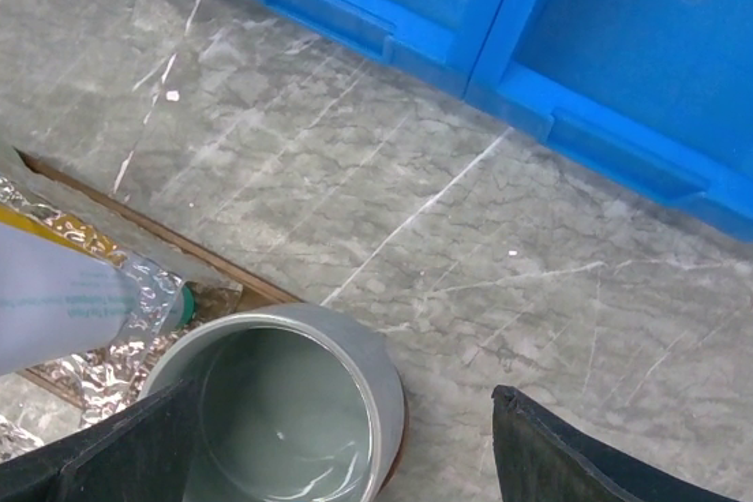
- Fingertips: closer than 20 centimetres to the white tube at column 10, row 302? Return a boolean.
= True
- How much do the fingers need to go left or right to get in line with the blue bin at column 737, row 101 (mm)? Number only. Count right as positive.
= +196
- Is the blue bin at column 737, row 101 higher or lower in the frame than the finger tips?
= Higher
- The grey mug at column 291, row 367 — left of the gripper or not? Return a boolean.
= True
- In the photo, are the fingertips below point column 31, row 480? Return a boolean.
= False
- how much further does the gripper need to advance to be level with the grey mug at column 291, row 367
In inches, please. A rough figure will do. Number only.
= 3
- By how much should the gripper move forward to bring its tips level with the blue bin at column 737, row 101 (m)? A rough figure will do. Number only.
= 0.20
